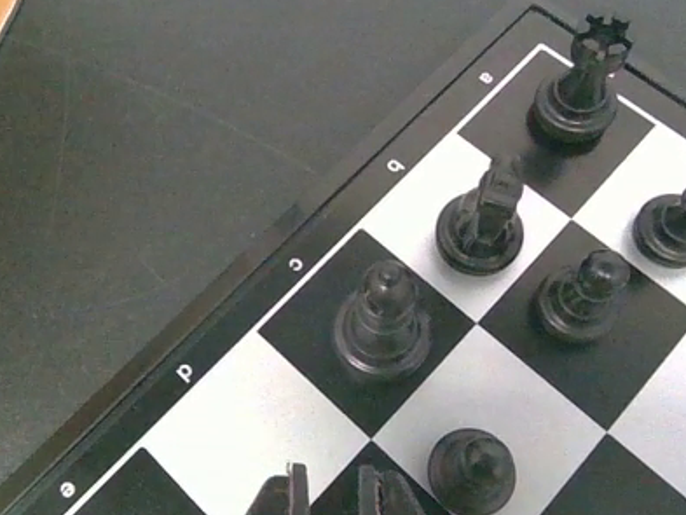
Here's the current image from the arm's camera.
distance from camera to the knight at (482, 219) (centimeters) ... 12.1
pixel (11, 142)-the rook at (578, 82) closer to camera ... rook at (578, 82)
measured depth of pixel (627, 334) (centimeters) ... 13.7
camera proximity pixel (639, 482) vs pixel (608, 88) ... pixel (639, 482)
